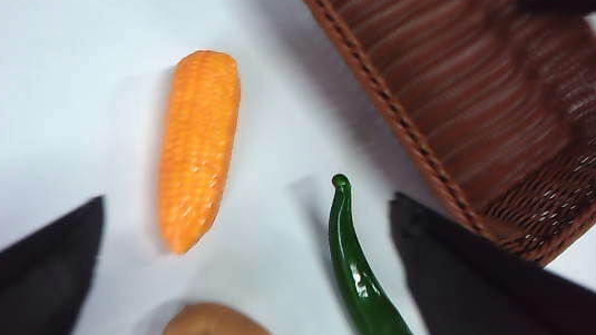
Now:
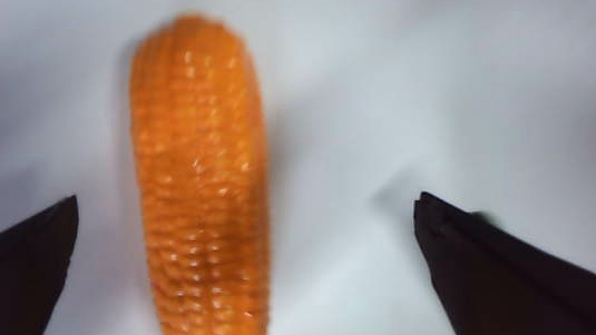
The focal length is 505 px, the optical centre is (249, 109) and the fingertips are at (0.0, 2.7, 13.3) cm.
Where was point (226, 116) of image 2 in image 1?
[225, 92]
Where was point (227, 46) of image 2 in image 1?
[230, 63]
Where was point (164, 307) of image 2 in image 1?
[166, 178]
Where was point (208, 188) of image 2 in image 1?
[207, 120]
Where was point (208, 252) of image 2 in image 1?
[200, 150]
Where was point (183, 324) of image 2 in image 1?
[177, 183]
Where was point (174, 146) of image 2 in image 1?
[194, 97]
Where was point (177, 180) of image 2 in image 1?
[192, 114]
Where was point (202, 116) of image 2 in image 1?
[212, 87]
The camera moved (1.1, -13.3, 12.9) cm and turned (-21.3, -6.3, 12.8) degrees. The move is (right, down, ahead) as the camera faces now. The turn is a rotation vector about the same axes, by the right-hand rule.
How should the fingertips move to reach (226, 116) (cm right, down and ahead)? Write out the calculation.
In image 1: (225, 92)
Lens distortion: small
With the camera's turn undone = (225, 92) rotated by (21.3, 6.3, -12.8) degrees = (255, -106)
Disparity in y = -106 - 116 = -222 px
Pixels from centre = -106 - 109 = -215 px
Depth = (focal length * move down - pixels from centre * move ahead) / disparity = (505 * (-13.3) - (-215) * 12.9) / (-222) = (-6716.5 - (-2773.5)) / (-222) = -3943 / (-222) = 17.8 cm
Right of the camera = (x - centre x) * depth / focal length = (226 - 249) * 17.8 / 505 = -0.8 cm
Down from the camera = (y - centre y) * depth / focal length = (116 - 109) * 17.8 / 505 = 0.2 cm
From the fingertips = (right, down, depth) - fingertips = (-0.8, 0.2, 17.8) - (0.0, 2.7, 13.3) = (-0.8, -2.5, 4.5) cm
Between the fingers? no
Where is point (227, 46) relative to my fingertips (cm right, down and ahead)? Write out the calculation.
In image 1: (230, 63)
Lens distortion: small
With the camera's turn undone = (230, 63) rotated by (21.3, 6.3, -12.8) degrees = (253, -142)
Disparity in y = -142 - 46 = -188 px
Pixels from centre = -142 - 109 = -251 px
Depth = (focal length * move down - pixels from centre * move ahead) / disparity = (505 * (-13.3) - (-251) * 12.9) / (-188) = (-6716.5 - (-3237.9)) / (-188) = -3478.6 / (-188) = 18.5 cm
Right of the camera = (x - centre x) * depth / focal length = (227 - 249) * 18.5 / 505 = -0.8 cm
Down from the camera = (y - centre y) * depth / focal length = (46 - 109) * 18.5 / 505 = -2.3 cm
From the fingertips = (right, down, depth) - fingertips = (-0.8, -2.3, 18.5) - (0.0, 2.7, 13.3) = (-0.8, -5.0, 5.2) cm
Between the fingers? no
